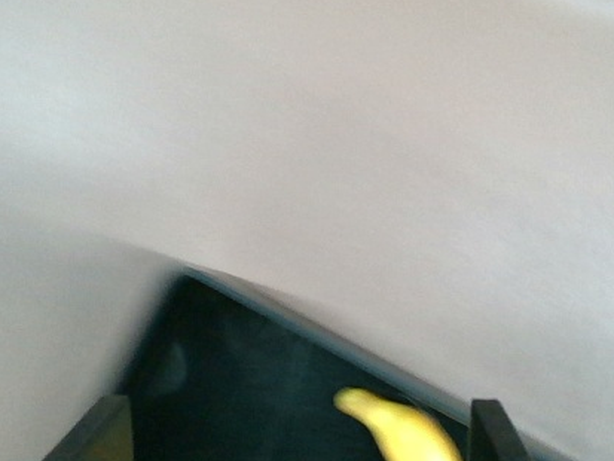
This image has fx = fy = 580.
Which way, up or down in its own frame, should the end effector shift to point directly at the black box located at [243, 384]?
down
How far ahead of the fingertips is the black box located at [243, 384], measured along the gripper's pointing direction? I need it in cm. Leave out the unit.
22.4
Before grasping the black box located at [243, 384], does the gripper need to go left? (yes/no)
yes
